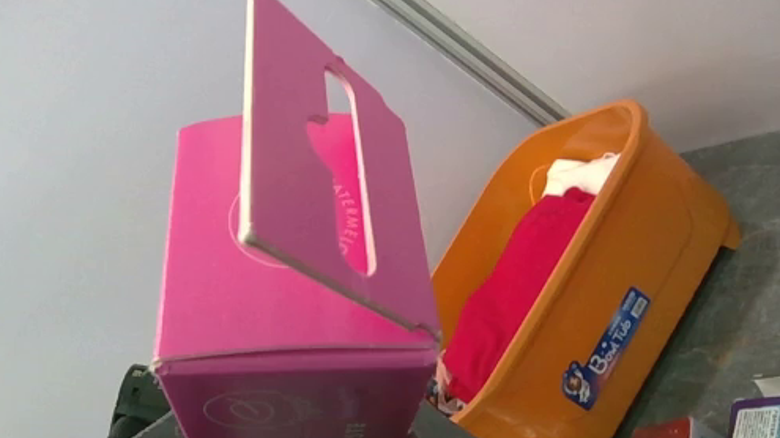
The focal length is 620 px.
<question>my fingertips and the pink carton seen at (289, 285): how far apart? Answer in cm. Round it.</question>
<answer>8 centimeters</answer>
